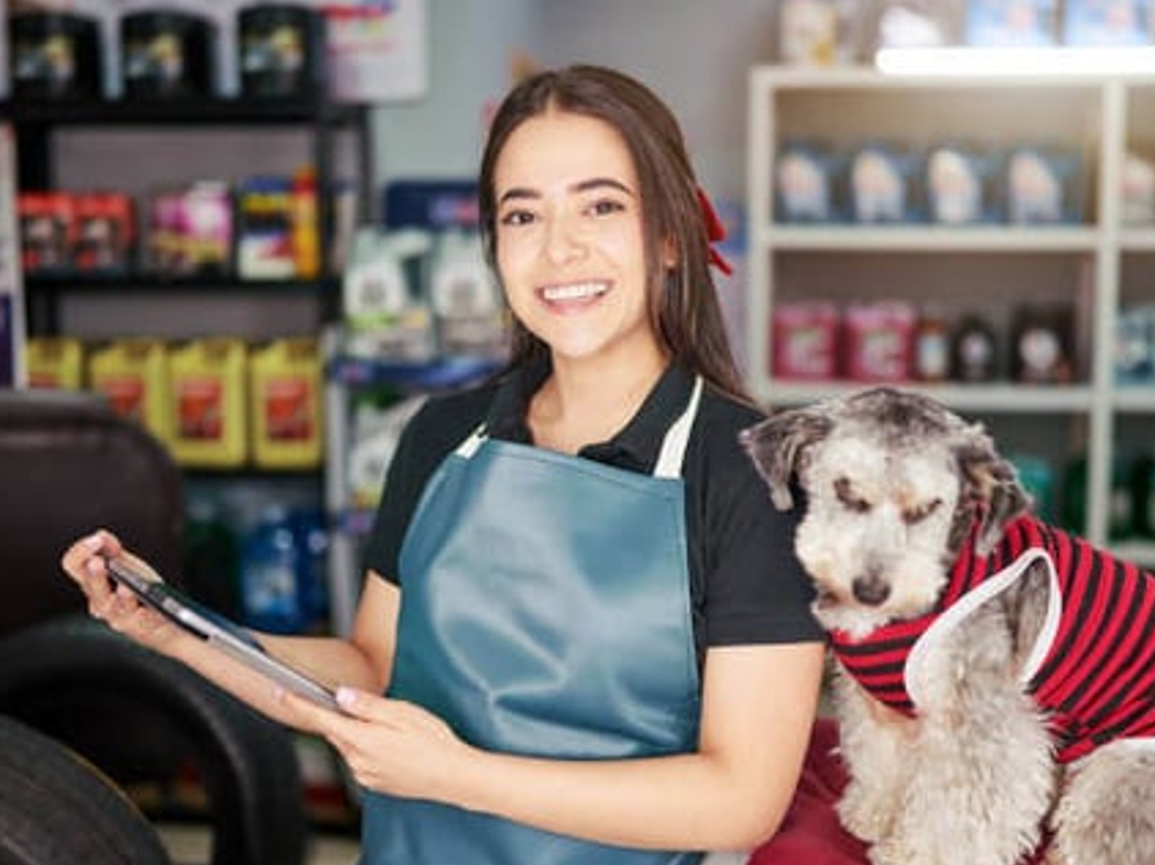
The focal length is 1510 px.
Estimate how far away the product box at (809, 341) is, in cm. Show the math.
Edge pixels: (805, 300), (805, 381)
Actual size ≈ 29.3 cm
Apparent size = 381 − 300 = 81 px
Distance from the camera = focal length × actual size / apparent size = 1510 × 29.3 / 81 = 546.2 cm
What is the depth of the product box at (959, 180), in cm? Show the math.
Edge pixels: (959, 145), (959, 225)
Actual size ≈ 27.8 cm
Apparent size = 225 − 145 = 80 px
Distance from the camera = focal length × actual size / apparent size = 1510 × 27.8 / 80 = 524.7 cm
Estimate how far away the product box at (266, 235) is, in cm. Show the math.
Edge pixels: (266, 176), (266, 280)
Actual size ≈ 31.7 cm
Apparent size = 280 − 176 = 104 px
Distance from the camera = focal length × actual size / apparent size = 1510 × 31.7 / 104 = 460.3 cm
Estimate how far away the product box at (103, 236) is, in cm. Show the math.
Edge pixels: (103, 191), (103, 272)
Actual size ≈ 25.3 cm
Apparent size = 272 − 191 = 81 px
Distance from the camera = focal length × actual size / apparent size = 1510 × 25.3 / 81 = 471.6 cm
